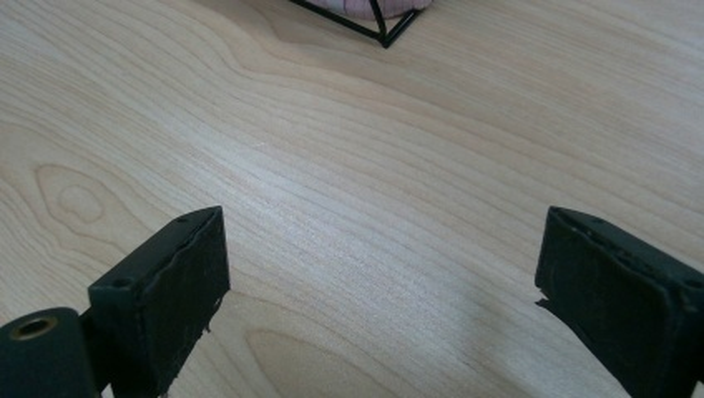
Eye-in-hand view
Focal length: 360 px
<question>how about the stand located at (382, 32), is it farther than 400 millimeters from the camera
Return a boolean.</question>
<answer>False</answer>
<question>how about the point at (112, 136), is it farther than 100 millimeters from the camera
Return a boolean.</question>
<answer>True</answer>
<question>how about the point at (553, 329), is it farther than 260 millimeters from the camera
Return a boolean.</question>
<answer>False</answer>
